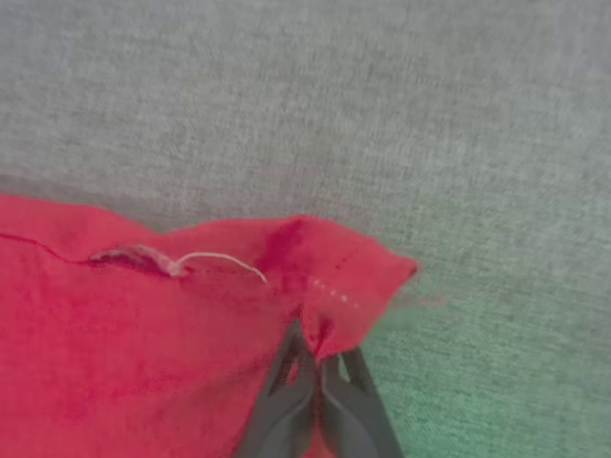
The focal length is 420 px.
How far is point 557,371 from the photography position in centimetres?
11.2

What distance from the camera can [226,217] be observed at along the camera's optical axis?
123 millimetres

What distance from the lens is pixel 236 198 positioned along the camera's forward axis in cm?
12.4

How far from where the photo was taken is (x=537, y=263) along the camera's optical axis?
117 millimetres

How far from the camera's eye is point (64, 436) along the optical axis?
0.111 meters

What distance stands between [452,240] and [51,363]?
0.386 feet

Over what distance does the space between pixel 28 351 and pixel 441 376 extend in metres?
0.116

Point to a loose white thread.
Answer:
[213,254]

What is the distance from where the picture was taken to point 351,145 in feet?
0.413

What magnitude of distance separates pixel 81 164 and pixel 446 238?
110 mm

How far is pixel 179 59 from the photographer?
134 mm

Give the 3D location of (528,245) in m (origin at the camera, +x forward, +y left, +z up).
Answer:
(0.118, -0.063, -0.005)

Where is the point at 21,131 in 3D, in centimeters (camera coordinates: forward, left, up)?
(13.1, 8.8, 3.0)

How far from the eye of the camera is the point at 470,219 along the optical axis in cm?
12.0

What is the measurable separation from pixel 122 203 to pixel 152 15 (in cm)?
6.2
